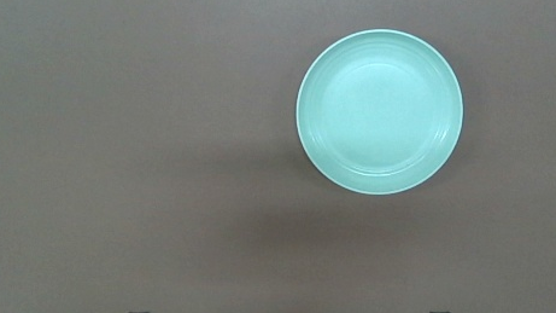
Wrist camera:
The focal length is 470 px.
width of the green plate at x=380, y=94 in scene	19.6 cm
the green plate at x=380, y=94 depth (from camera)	57.0 cm
